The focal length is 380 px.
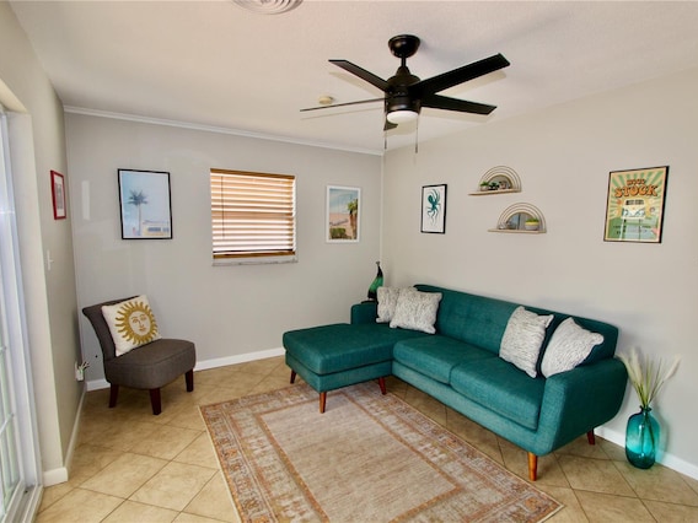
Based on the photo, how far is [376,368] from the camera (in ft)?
10.6

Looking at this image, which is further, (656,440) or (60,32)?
(656,440)

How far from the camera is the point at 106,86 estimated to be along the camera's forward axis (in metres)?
2.63

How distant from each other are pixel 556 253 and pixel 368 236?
231cm

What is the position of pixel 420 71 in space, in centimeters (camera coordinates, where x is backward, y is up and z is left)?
(-234, 118, -45)

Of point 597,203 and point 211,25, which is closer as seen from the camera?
point 211,25

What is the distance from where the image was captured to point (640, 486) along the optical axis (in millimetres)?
2230

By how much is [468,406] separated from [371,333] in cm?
107

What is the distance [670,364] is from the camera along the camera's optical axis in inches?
94.3

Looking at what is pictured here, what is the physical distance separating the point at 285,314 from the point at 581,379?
297 cm

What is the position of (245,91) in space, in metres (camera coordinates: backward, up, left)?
(-2.69, 1.21, 0.74)

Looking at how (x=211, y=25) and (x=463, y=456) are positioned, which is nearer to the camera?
(x=211, y=25)

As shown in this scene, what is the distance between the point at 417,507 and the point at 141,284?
9.69 ft

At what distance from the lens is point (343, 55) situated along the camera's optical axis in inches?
83.1

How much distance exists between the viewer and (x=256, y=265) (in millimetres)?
4074

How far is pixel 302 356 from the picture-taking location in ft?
10.3

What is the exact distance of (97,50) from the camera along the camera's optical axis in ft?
6.83

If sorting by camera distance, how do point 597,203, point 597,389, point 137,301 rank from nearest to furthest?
point 597,389
point 597,203
point 137,301

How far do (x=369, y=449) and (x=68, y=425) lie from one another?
6.38 feet

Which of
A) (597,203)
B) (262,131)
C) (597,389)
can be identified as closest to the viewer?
(597,389)

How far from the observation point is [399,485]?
7.22 ft

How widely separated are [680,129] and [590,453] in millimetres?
2154

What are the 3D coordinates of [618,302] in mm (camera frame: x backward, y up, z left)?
(-2631, -287, -1878)
